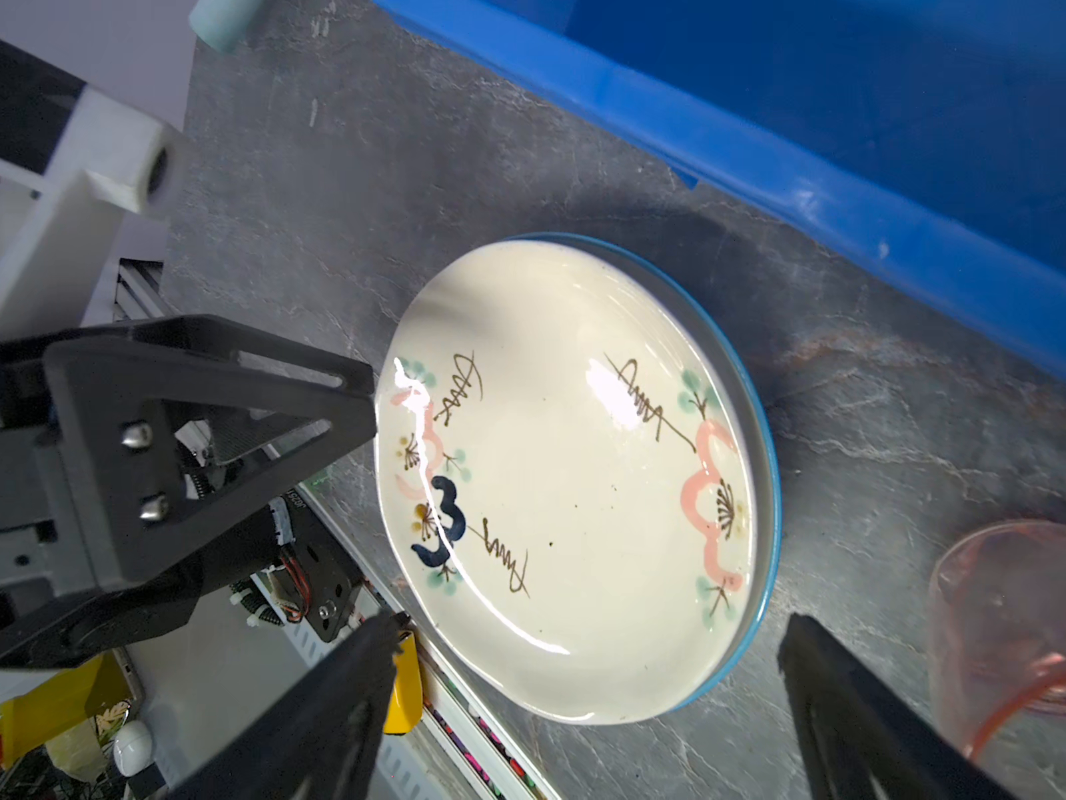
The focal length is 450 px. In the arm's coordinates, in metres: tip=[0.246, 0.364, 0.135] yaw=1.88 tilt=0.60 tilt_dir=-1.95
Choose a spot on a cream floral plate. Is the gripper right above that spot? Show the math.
Cream floral plate: pixel (583, 540)
Going straight down, the gripper lands at: (690, 502)
Offset right in the picture ≈ -0.051 m
Offset up in the picture ≈ -0.028 m
Picture right, in the arm's axes = (cos(yaw), sin(yaw)) = (cos(1.88), sin(1.88)) = (-0.304, 0.953)
Picture up, in the arm's axes = (-sin(yaw), cos(yaw)) = (-0.953, -0.304)
Move = offset right · picture right + offset up · picture up = -0.051 · (-0.304, 0.953) + (-0.028) · (-0.953, -0.304) = (0.042, -0.040) m
Target = tip + move = (0.246, 0.364) + (0.042, -0.040) = (0.288, 0.324) m
Distance to move = √(0.042² + (-0.040)²) = 0.058 m
Lined up (within 0.02 m)? 0.058 ≥ 0.02, so no
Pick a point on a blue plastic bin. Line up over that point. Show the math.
Blue plastic bin: pixel (991, 143)
Going straight down, the gripper lands at: (690, 502)
Offset right in the picture ≈ 0.089 m
Offset up in the picture ≈ 0.117 m
Picture right, in the arm's axes = (cos(yaw), sin(yaw)) = (cos(1.88), sin(1.88)) = (-0.304, 0.953)
Picture up, in the arm's axes = (-sin(yaw), cos(yaw)) = (-0.953, -0.304)
Move = offset right · picture right + offset up · picture up = 0.089 · (-0.304, 0.953) + 0.117 · (-0.953, -0.304) = (-0.139, 0.049) m
Target = tip + move = (0.246, 0.364) + (-0.139, 0.049) = (0.107, 0.413) m
Distance to move = √((-0.139)² + 0.049²) = 0.147 m
Lined up already (within 0.02 m)? 0.147 ≥ 0.02, so no
